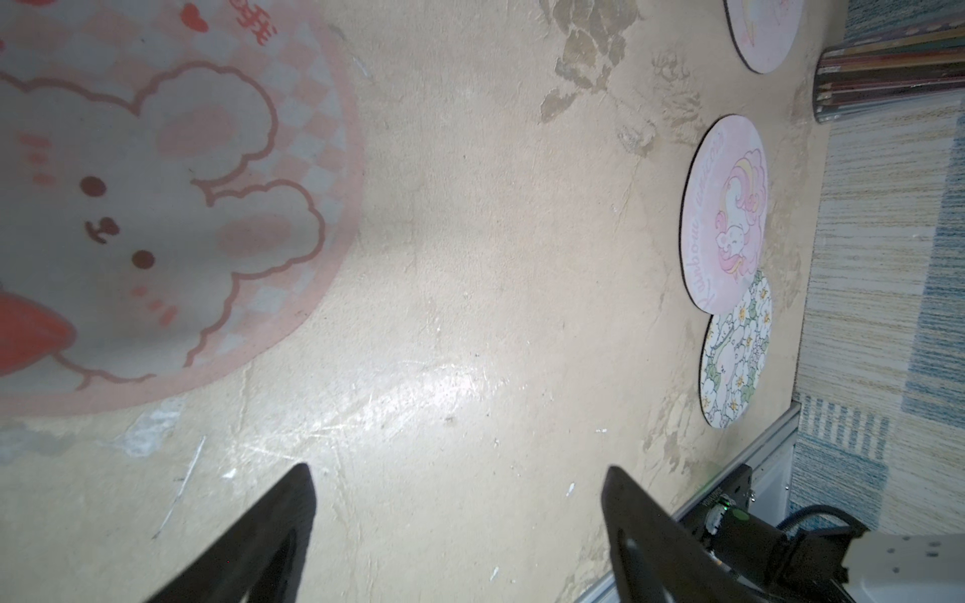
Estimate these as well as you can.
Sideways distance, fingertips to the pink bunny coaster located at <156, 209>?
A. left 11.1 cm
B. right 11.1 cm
A
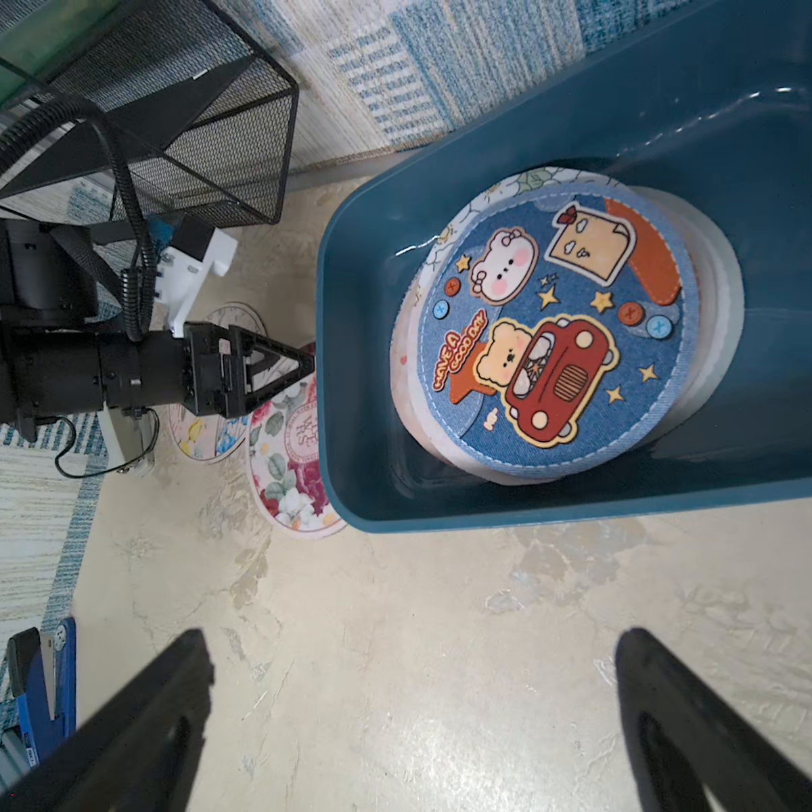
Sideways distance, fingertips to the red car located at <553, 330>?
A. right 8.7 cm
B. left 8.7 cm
A
